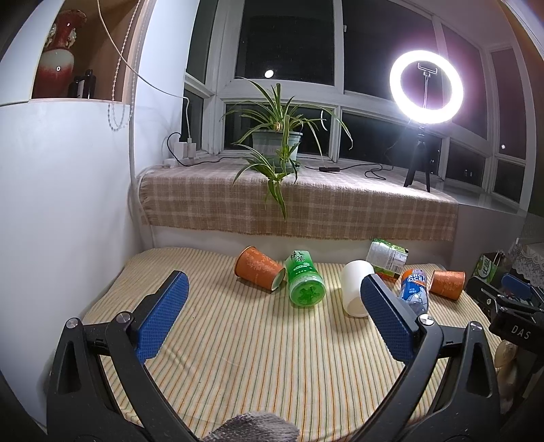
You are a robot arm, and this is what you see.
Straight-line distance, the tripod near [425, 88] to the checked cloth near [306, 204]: 56 cm.
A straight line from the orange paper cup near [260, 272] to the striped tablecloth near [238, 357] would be 17 cm long.
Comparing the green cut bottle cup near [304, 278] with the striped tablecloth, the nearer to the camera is the striped tablecloth.
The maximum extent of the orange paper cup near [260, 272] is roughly 10 cm.
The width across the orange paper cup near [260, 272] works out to 6 cm.
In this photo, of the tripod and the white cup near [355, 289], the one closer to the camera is the white cup.
